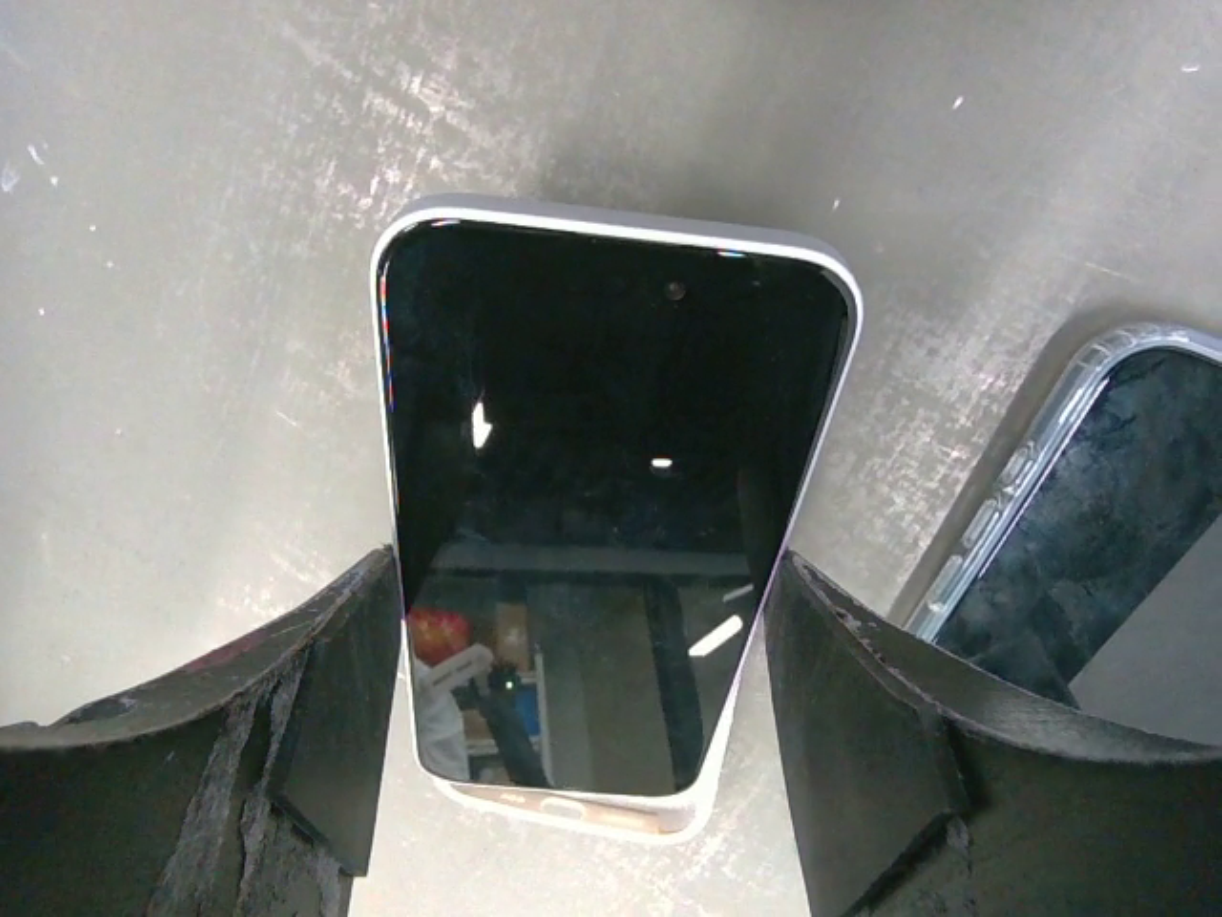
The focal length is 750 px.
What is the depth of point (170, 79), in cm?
16.5
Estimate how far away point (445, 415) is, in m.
0.12
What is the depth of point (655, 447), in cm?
12.6
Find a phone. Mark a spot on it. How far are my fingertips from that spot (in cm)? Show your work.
Where the fingertips would meet: at (592, 566), depth ≈ 14.9 cm
Phone: at (613, 383), depth ≈ 12.0 cm
Ahead = object depth - fingertip depth = 12.0 - 14.9 = -2.9 cm
Right of the fingertips ≈ 0.4 cm
Down from the fingertips ≈ -3.3 cm
Total distance = sqrt(ahead^2 + right^2 + down^2) = sqrt((-2.9)^2 + 0.4^2 + (-3.3)^2) = 4.4 cm
